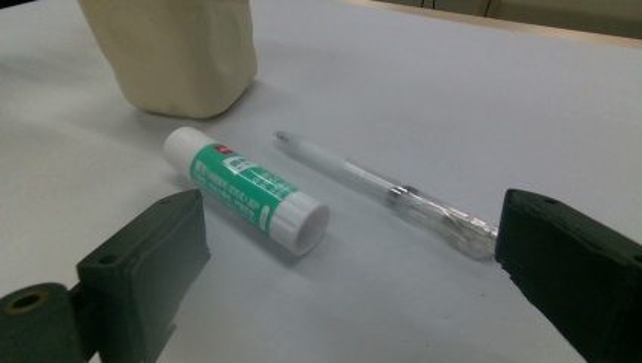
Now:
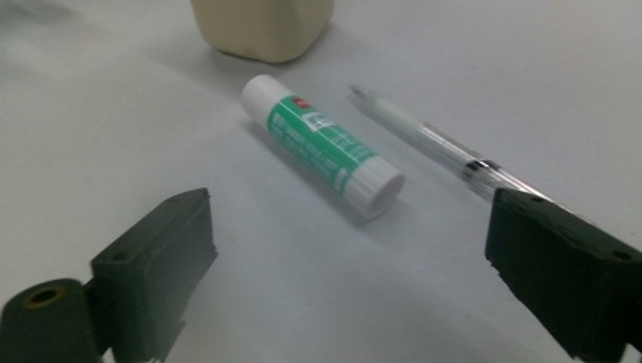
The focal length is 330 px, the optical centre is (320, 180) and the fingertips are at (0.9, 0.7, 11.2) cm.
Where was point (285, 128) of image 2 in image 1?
[207, 174]
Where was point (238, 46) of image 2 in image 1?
[162, 104]
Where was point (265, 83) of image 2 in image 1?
[187, 134]
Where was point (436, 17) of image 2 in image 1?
[351, 71]
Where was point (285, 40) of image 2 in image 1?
[209, 95]
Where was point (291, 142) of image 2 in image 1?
[214, 188]
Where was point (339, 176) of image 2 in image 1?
[263, 214]
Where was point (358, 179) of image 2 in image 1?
[281, 215]
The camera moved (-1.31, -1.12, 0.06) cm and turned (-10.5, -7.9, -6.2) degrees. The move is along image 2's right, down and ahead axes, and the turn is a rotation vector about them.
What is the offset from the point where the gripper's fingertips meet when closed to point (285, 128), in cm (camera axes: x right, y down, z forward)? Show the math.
Match in image 1: (207, 174)
Lens distortion: small
With the camera's turn undone = (207, 174) rotated by (10.5, 7.9, 6.2) degrees = (258, 104)
Shift in x = 258 - 285 = -27 px
Pixels from centre = 258 - 320 = -62 px
Depth = (focal length × move right - pixels from centre × move ahead) / shift = (330 × (-1.31) - (-62) × 0.06) / (-27) = (-432.3 - (-3.72)) / (-27) = -428.58 / (-27) = 15.9 cm
Right of the camera = (x - centre x) × depth / focal length = (285 - 320) × 15.9 / 330 = -1.7 cm
Down from the camera = (y - centre y) × depth / focal length = (128 - 180) × 15.9 / 330 = -2.5 cm
From the fingertips = (right, down, depth) - fingertips = (-1.7, -2.5, 15.9) - (0.9, 0.7, 11.2) = (-2.6, -3.2, 4.7) cm
If I closed now, would that point be between the fingertips? no
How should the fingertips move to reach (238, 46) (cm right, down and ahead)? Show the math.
Match in image 1: (162, 104)
Lens distortion: small
With the camera's turn undone = (162, 104) rotated by (10.5, 7.9, 6.2) degrees = (219, 28)
Shift in x = 219 - 238 = -19 px
Pixels from centre = 219 - 320 = -101 px
Depth = (focal length × move right - pixels from centre × move ahead) / shift = (330 × (-1.31) - (-101) × 0.06) / (-19) = (-432.3 - (-6.06)) / (-19) = -426.24 / (-19) = 22.4 cm
Right of the camera = (x - centre x) × depth / focal length = (238 - 320) × 22.4 / 330 = -5.6 cm
Down from the camera = (y - centre y) × depth / focal length = (46 - 180) × 22.4 / 330 = -9.1 cm
From the fingertips = (right, down, depth) - fingertips = (-5.6, -9.1, 22.4) - (0.9, 0.7, 11.2) = (-6.5, -9.8, 11.2) cm
If I closed now, would that point be between the fingertips? no
